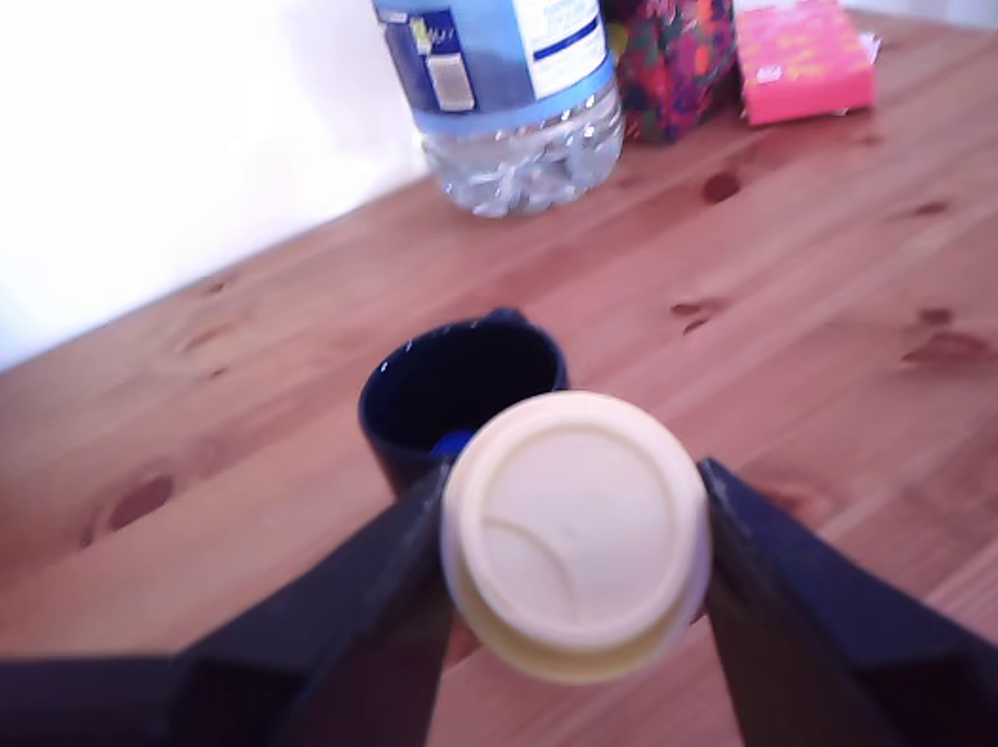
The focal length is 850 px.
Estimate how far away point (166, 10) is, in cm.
57.2
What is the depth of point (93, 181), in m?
0.592
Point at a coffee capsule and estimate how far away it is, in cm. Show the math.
Location: (577, 531)
Opposite edges: (575, 391), (575, 683)
Span in the image = 683 - 391 = 292 px
Real span: about 3.7 cm
Distance = focal length * real span / span in the image = 850 * 3.7 / 292 = 10.8 cm
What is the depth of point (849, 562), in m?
0.094
